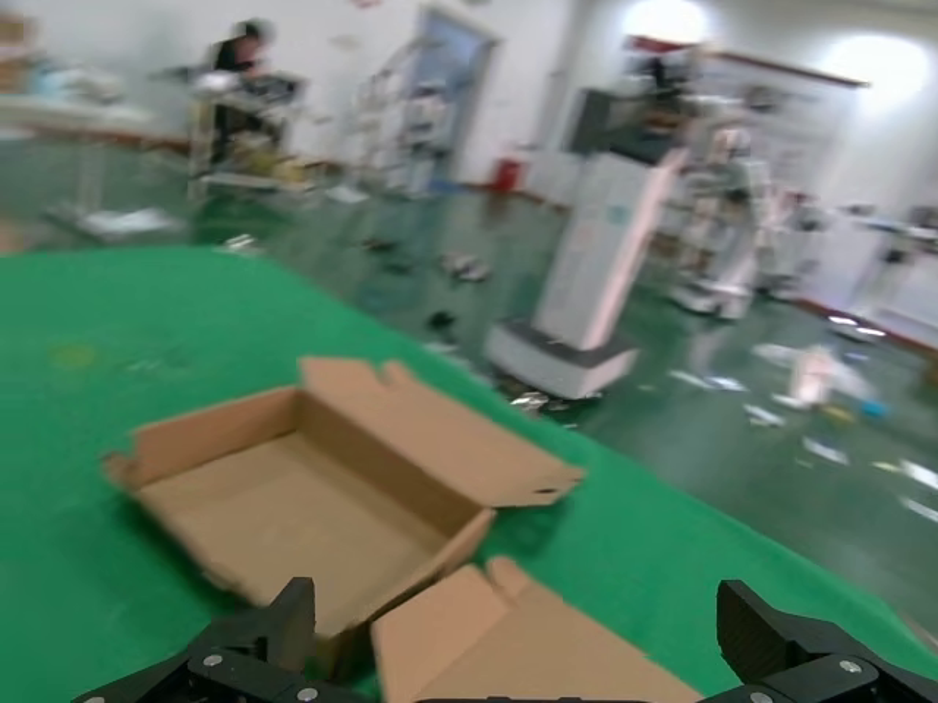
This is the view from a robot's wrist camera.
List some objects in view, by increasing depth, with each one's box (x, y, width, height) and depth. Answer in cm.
- open cardboard box: [372, 558, 329, 145], 42.9 cm
- open cardboard box: [108, 359, 474, 319], 57.1 cm
- white mobile robot: [485, 81, 207, 319], 267.9 cm
- white humanoid robot: [671, 127, 107, 192], 447.2 cm
- whiteboard: [696, 56, 164, 137], 559.4 cm
- white humanoid robot: [399, 82, 52, 116], 618.6 cm
- red bucket: [491, 158, 34, 35], 660.4 cm

